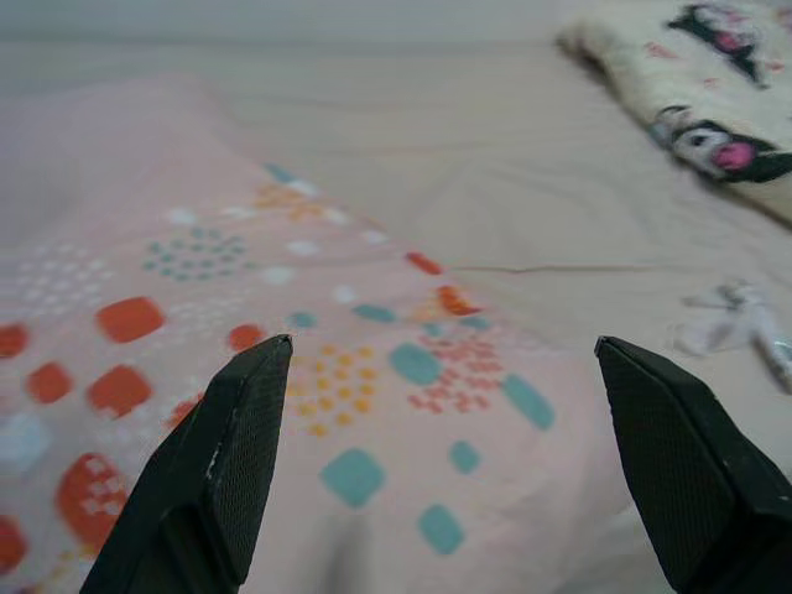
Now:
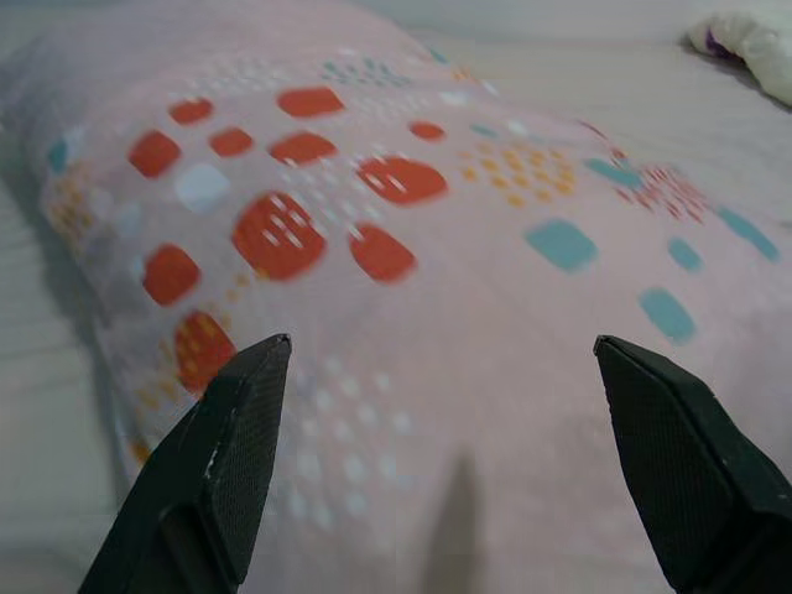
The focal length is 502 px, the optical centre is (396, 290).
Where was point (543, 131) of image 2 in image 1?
[368, 293]
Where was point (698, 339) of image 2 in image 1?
[464, 551]
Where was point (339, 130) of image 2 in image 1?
[157, 357]
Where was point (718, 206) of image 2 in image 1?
[509, 375]
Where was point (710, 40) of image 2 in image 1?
[581, 46]
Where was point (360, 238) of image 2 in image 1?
hidden
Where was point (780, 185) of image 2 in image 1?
[626, 220]
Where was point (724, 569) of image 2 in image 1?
on the gripper
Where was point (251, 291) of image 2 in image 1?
[74, 569]
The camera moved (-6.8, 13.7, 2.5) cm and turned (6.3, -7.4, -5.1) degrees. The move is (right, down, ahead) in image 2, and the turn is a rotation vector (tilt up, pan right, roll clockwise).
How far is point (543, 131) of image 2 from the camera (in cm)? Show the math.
Match in image 1: (368, 293)
Lens distortion: small
Corrected for the turn = (368, 293) rotated by (-6.3, 7.4, 5.1) degrees = (430, 349)
Shift in y = 349 - 131 = 218 px
Pixels from centre = 349 - 290 = 59 px
Depth = (focal length × move down - pixels from centre × move ahead) / shift = (502 × 13.7 - 59 × 2.5) / 218 = (6877.4 - 147.5) / 218 = 6729.9 / 218 = 30.9 cm
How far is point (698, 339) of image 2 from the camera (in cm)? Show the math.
Match in image 1: (464, 551)
Lens distortion: small
Corrected for the turn = (464, 551) rotated by (-6.3, 7.4, 5.1) degrees = (510, 642)
Shift in y = 642 - 339 = 303 px
Pixels from centre = 642 - 290 = 352 px
Depth = (focal length × move down - pixels from centre × move ahead) / shift = (502 × 13.7 - 352 × 2.5) / 303 = (6877.4 - 880) / 303 = 5997.4 / 303 = 19.8 cm
